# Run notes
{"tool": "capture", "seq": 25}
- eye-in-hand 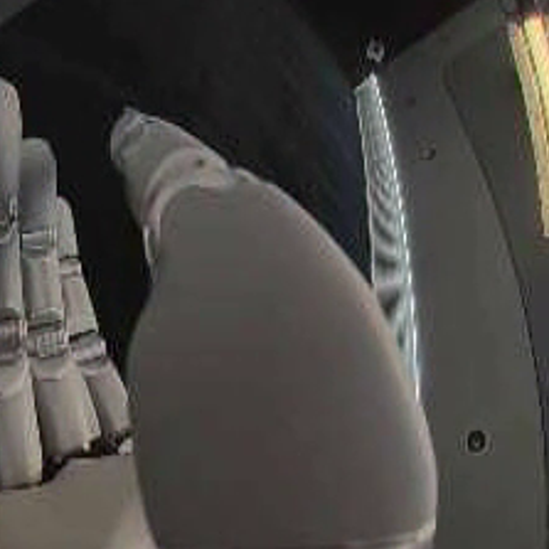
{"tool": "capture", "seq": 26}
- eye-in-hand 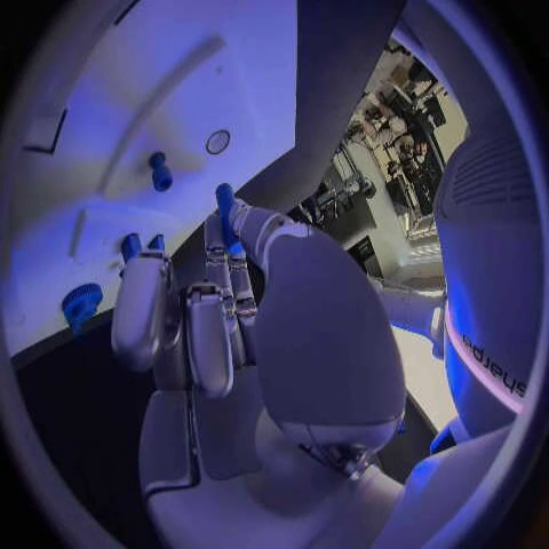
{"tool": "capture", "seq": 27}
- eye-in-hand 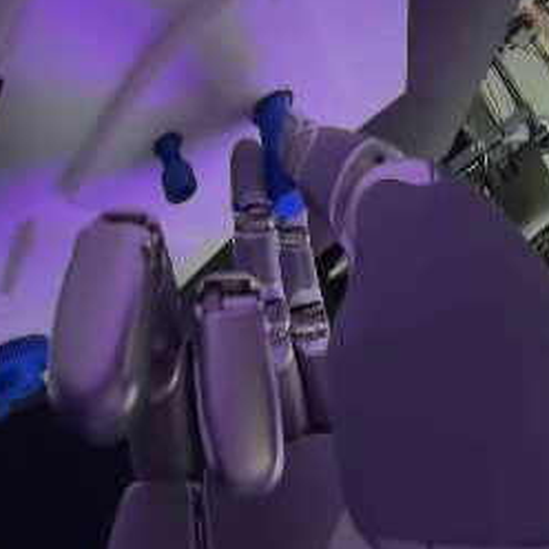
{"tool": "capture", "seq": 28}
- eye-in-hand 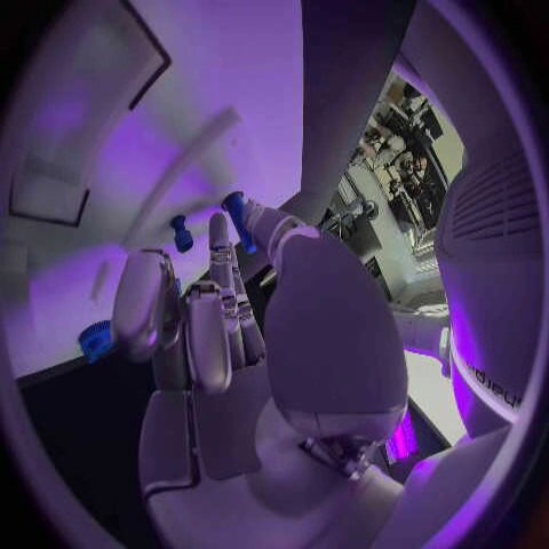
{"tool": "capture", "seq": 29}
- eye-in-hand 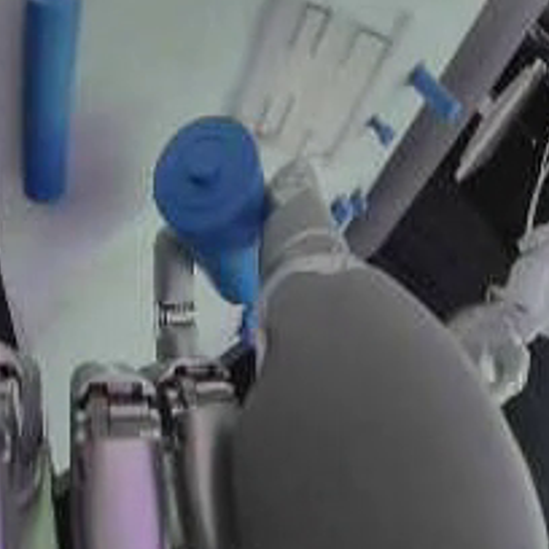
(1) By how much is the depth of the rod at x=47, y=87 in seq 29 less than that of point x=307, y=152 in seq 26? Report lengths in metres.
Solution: 0.16 m.
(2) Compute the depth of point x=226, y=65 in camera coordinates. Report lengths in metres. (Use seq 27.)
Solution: 0.10 m.
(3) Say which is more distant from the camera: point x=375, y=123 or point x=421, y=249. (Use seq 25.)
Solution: Point x=375, y=123.
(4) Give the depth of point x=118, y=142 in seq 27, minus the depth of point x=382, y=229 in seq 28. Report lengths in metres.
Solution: -2.20 m.
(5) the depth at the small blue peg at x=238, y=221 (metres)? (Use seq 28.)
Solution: 0.12 m.
